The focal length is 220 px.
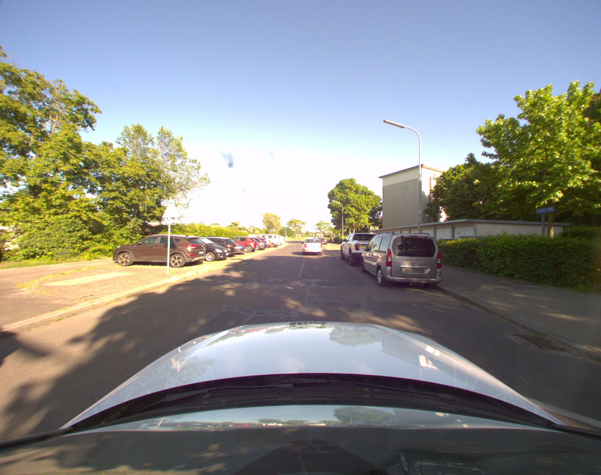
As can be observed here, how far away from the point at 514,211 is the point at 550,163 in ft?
11.2

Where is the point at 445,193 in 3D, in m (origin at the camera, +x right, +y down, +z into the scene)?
(22.39, -6.71, 35.74)

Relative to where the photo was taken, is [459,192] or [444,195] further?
[444,195]

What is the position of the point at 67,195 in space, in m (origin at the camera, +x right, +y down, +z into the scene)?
(-12.15, -2.04, 11.53)

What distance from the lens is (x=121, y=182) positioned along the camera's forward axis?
51.1ft

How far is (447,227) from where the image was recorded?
66.0 feet

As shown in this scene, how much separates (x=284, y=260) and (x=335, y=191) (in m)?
35.5

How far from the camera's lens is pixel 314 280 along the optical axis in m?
8.17

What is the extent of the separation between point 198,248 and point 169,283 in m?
4.43

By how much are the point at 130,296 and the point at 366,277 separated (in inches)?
305

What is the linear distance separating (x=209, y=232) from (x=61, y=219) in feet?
48.2

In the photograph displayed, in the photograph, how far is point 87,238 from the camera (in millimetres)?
12979

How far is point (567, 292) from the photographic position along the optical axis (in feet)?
19.1

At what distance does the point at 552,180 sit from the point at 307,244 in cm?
1341

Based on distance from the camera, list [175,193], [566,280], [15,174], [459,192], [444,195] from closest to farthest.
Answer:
1. [566,280]
2. [15,174]
3. [175,193]
4. [459,192]
5. [444,195]

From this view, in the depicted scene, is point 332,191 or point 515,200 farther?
point 332,191

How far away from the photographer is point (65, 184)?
11.4 meters

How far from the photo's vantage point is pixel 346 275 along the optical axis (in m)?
9.32

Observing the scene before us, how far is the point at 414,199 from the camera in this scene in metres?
48.6

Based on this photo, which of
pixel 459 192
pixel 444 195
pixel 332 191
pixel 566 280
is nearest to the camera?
pixel 566 280

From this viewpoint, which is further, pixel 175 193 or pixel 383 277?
pixel 175 193

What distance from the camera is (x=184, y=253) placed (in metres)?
11.3

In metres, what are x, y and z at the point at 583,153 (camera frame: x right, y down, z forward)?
(9.64, -2.81, 7.76)
